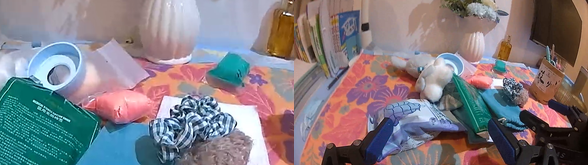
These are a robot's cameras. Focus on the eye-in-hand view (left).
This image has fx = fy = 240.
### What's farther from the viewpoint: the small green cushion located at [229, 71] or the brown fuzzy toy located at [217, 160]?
small green cushion

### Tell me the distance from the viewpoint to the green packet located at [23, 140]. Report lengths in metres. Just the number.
0.155

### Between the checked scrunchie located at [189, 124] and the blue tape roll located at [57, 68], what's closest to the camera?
checked scrunchie

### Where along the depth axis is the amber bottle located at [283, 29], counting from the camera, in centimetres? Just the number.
40.2

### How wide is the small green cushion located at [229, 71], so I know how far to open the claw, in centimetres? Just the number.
3.9

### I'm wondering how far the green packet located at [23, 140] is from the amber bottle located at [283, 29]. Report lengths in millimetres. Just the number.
443

